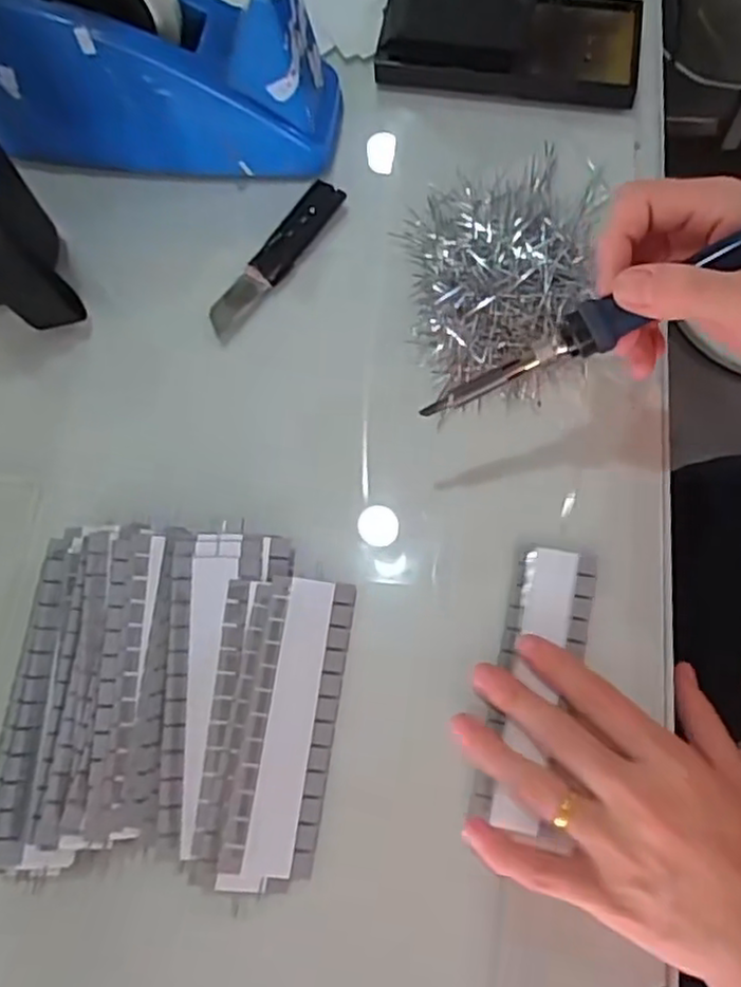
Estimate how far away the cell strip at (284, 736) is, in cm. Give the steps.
Opposite edges: (323, 582), (258, 895)
Real span across the view ≈ 14.4 cm
Apparent span = √((323 − 258)² + (895 − 582)²) = 320 px
Focal length ≈ 730 px
Distance from the camera = focal length × real span ÷ apparent span = 730 × 14.4 ÷ 320 = 32.9 cm
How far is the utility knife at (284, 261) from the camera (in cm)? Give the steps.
Opposite edges: (334, 187), (214, 334)
Real span across the view ≈ 10.7 cm
Apparent span = √((334 − 214)² + (334 − 187)²) = 190 px
Distance from the camera = focal length × real span ÷ apparent span = 730 × 10.7 ÷ 190 = 41.1 cm
